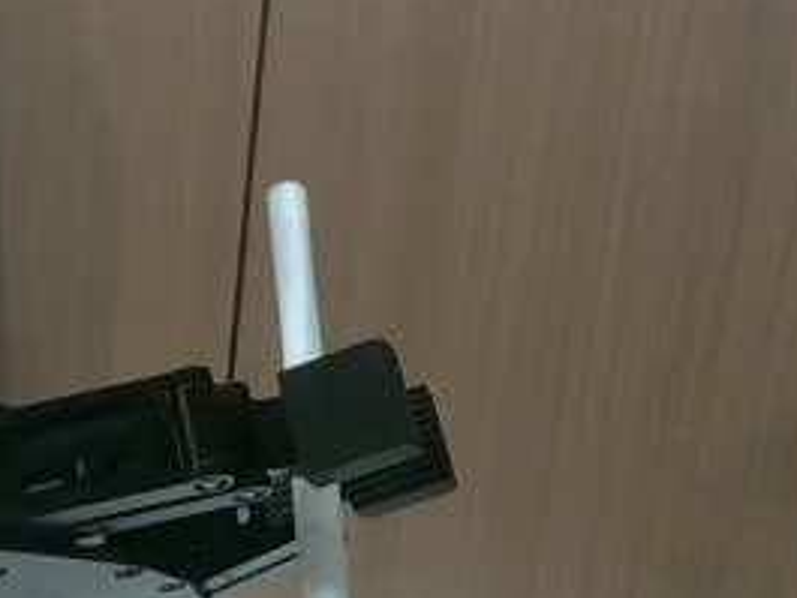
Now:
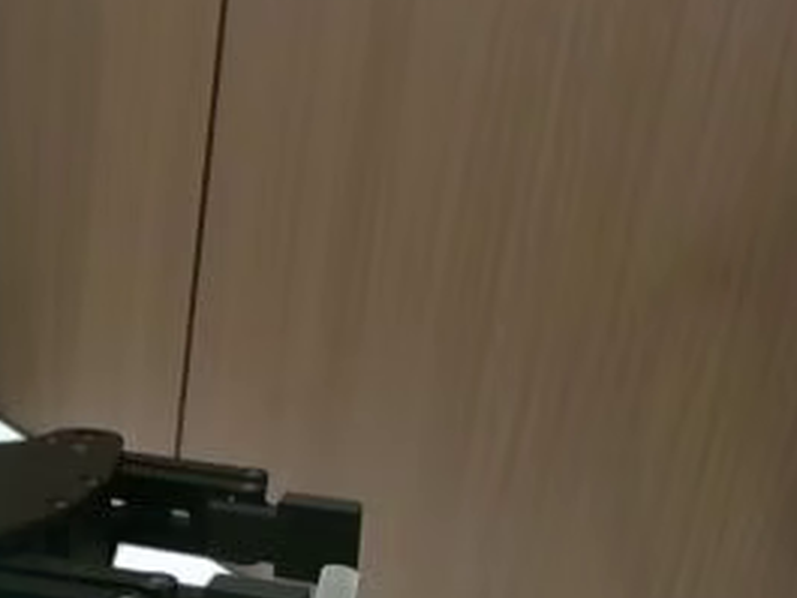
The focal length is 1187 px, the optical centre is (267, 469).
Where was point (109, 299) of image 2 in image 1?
hidden
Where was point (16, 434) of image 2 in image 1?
out of view
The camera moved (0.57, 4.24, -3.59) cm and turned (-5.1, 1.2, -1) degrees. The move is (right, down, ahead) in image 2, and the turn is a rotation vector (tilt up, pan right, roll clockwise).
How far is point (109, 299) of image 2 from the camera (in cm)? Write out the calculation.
In image 1: hidden, so can't triangulate
Estimated depth: about 77.1 cm
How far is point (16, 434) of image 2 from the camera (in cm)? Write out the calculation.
In image 1: out of view, so can't triangulate
Estimated depth: about 89.1 cm
